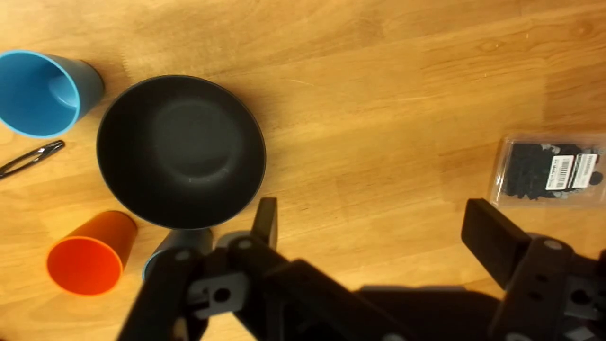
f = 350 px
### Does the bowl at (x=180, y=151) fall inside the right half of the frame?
No.

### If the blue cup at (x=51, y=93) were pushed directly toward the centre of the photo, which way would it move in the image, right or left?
Right.

